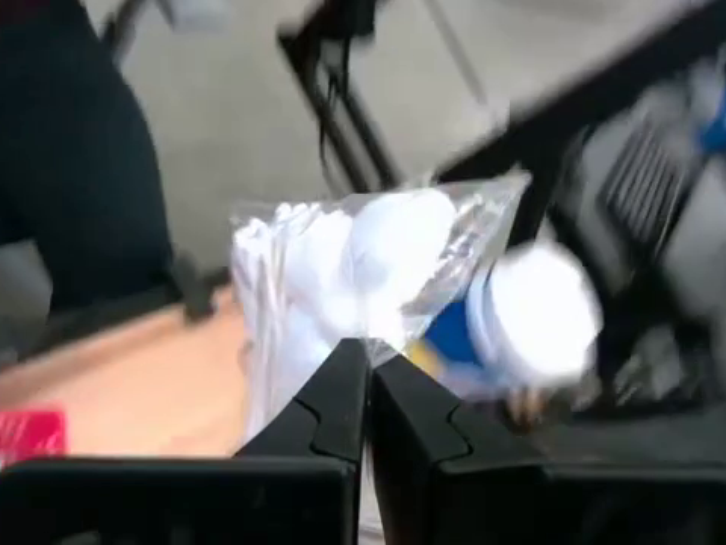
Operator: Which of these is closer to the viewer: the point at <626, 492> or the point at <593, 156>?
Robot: That would be the point at <626, 492>.
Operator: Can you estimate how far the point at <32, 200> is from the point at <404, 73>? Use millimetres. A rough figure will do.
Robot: Estimated: 1933 mm.
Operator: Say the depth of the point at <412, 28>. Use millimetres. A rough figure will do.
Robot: I'd estimate 2394 mm.
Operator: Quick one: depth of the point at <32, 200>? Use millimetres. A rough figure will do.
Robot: 539 mm from the camera.
